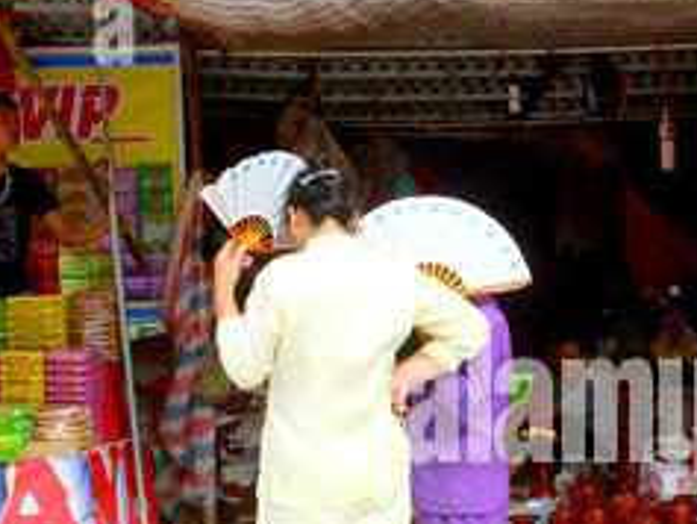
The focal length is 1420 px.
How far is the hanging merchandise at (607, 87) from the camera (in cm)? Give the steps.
Endpoints: (607, 54), (597, 118)
Actual span ≈ 35.0 cm
Apparent span = √((607 - 597)² + (118 - 54)²) = 65 px
Distance from the camera = focal length · actual span / apparent span = 1420 · 35.0 / 65 = 764.6 cm
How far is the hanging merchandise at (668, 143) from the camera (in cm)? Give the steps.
Endpoints: (666, 105), (668, 173)
Actual span ≈ 35.5 cm
Apparent span = √((668 - 666)² + (173 - 105)²) = 68 px
Distance from the camera = focal length · actual span / apparent span = 1420 · 35.5 / 68 = 741.3 cm
